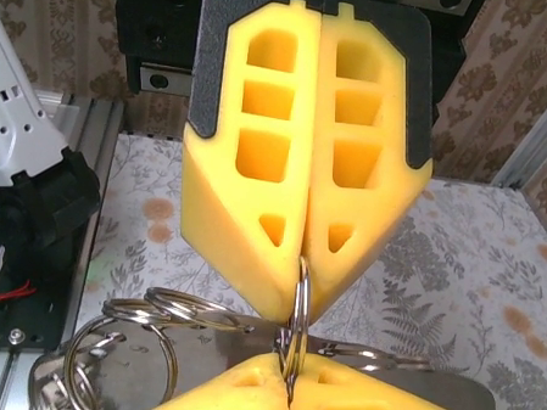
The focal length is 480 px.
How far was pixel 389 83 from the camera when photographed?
10.1 cm

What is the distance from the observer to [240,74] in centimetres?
9.6

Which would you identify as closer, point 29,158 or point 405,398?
point 405,398

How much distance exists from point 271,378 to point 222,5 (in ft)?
0.25

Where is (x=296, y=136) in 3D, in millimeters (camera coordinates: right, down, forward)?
(5, -13, 93)

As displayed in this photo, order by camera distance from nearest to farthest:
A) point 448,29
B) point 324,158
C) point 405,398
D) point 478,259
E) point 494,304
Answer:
1. point 405,398
2. point 324,158
3. point 448,29
4. point 494,304
5. point 478,259

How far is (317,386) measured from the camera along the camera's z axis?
0.250ft

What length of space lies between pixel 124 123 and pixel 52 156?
0.36 m

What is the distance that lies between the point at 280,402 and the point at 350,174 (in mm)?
49

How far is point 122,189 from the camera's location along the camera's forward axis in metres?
0.62

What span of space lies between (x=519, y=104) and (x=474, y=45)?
0.16 meters

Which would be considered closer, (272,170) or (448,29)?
(272,170)

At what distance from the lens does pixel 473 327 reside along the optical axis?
603 mm

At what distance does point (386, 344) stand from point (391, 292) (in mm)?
79

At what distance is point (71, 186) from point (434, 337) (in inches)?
17.46

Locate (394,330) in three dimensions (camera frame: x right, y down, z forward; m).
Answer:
(0.145, 0.150, 0.570)

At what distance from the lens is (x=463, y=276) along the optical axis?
66.5 cm

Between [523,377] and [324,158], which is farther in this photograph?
[523,377]

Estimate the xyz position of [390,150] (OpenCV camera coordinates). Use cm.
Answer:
(2.4, -1.1, 9.7)

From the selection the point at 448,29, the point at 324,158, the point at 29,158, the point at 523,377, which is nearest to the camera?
the point at 324,158

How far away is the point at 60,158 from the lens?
419 mm

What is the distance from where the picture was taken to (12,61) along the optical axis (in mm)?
379

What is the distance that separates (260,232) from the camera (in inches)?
3.44
